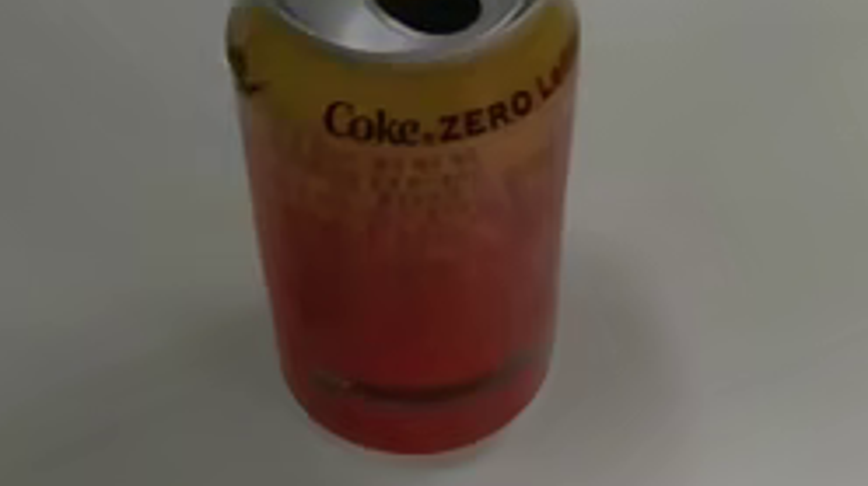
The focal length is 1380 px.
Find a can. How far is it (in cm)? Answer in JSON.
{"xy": [400, 89], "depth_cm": 23.5}
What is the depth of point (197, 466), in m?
0.31
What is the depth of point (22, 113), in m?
0.38
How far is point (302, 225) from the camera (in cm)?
26.5
